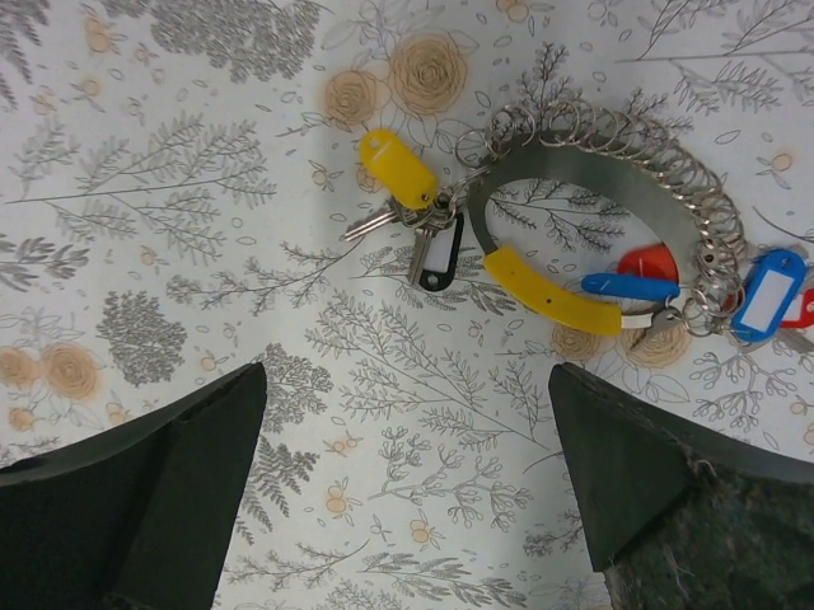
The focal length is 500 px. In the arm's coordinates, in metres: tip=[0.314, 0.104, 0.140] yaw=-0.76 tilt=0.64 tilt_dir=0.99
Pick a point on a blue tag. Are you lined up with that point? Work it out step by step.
Blue tag: pixel (776, 278)
Spot straight below the gripper: (442, 289)
Gap right in the image ~ 0.169 m
Gap up in the image ~ 0.011 m
Image right, in the arm's axes = (cos(yaw), sin(yaw)) = (cos(-0.76), sin(-0.76)) = (0.725, -0.689)
Image up, in the arm's axes = (-sin(yaw), cos(yaw)) = (0.689, 0.725)
Move = gap right * image right + gap up * image up = 0.169 * (0.725, -0.689) + 0.011 * (0.689, 0.725) = (0.130, -0.108) m
New position = tip + move = (0.314, 0.104) + (0.130, -0.108) = (0.444, -0.004) m
Distance to move = sqrt(0.130**2 + (-0.108)**2) = 0.169 m
Lined up (within 0.02 m)? 0.169 >= 0.02, so no
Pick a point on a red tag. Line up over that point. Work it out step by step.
Red tag: pixel (651, 261)
Spot straight below the gripper: (442, 289)
Gap right in the image ~ 0.109 m
Gap up in the image ~ 0.018 m
Image right, in the arm's axes = (cos(yaw), sin(yaw)) = (cos(-0.76), sin(-0.76)) = (0.725, -0.689)
Image up, in the arm's axes = (-sin(yaw), cos(yaw)) = (0.689, 0.725)
Move = gap right * image right + gap up * image up = 0.109 * (0.725, -0.689) + 0.018 * (0.689, 0.725) = (0.091, -0.062) m
New position = tip + move = (0.314, 0.104) + (0.091, -0.062) = (0.405, 0.042) m
Distance to move = sqrt(0.091**2 + (-0.062)**2) = 0.110 m
Lined up before the move (within 0.02 m)? 0.110 >= 0.02, so no
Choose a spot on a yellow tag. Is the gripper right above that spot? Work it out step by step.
Yellow tag: pixel (388, 159)
Spot straight below the gripper: (442, 289)
Gap right in the image ~ -0.028 m
Gap up in the image ~ 0.069 m
Image right, in the arm's axes = (cos(yaw), sin(yaw)) = (cos(-0.76), sin(-0.76)) = (0.725, -0.689)
Image up, in the arm's axes = (-sin(yaw), cos(yaw)) = (0.689, 0.725)
Move = gap right * image right + gap up * image up = -0.028 * (0.725, -0.689) + 0.069 * (0.689, 0.725) = (0.027, 0.069) m
New position = tip + move = (0.314, 0.104) + (0.027, 0.069) = (0.341, 0.173) m
Distance to move = sqrt(0.027**2 + 0.069**2) = 0.074 m
Lined up (within 0.02 m)? 0.074 >= 0.02, so no
